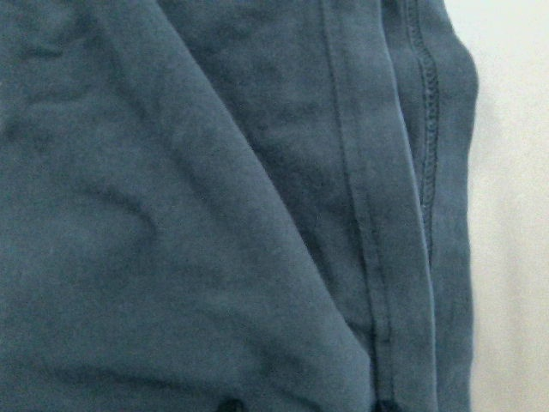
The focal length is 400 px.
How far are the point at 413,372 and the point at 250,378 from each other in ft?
0.189

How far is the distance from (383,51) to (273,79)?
42 mm

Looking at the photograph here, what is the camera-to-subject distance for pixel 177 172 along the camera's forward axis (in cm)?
13.6

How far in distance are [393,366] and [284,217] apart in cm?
6.6

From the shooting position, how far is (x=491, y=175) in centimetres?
15.7

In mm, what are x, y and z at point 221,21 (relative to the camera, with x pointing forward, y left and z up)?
(151, 21, 70)

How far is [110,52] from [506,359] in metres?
0.187

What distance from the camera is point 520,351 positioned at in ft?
0.498

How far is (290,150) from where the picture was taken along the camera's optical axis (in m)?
0.145

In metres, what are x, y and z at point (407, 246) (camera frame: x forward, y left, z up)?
(0.139, -0.046, -0.015)

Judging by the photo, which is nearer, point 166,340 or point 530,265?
point 166,340

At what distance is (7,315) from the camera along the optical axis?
0.130 m

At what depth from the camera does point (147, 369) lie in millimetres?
133

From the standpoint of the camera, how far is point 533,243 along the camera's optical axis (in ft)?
0.510

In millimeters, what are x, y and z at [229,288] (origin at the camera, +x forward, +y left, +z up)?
(131, 15, -28)

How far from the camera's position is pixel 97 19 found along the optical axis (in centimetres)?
14.3

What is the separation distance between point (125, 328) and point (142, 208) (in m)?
0.041

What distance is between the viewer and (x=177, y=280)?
5.26 inches

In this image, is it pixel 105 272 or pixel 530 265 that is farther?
pixel 530 265

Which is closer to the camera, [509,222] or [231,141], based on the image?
[231,141]

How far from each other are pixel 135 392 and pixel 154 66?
11.2 centimetres
